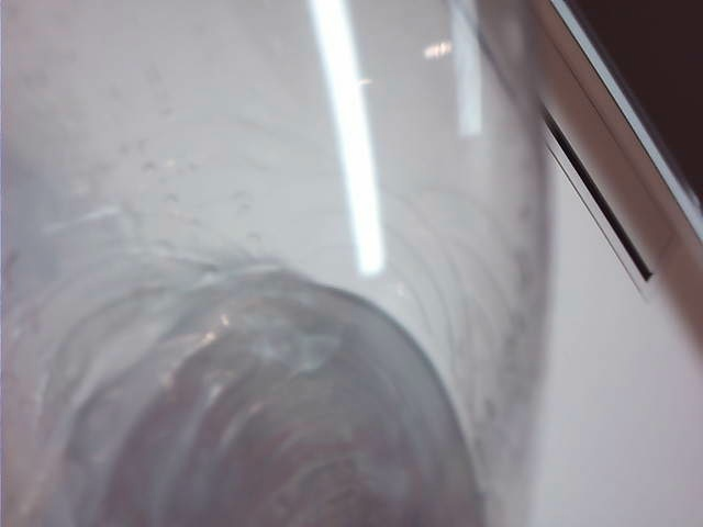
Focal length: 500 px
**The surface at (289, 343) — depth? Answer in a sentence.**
The depth at the surface at (289, 343) is 234 millimetres.

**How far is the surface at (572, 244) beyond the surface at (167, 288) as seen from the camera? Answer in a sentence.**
Measured from the camera, the surface at (572, 244) sits behind the surface at (167, 288) by 177 millimetres.

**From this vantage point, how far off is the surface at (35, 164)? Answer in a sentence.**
The distance between the lens and the surface at (35, 164) is 199 millimetres.

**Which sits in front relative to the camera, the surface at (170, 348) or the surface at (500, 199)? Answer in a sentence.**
Of the surface at (500, 199) and the surface at (170, 348), the one nearer the lens is the surface at (170, 348).

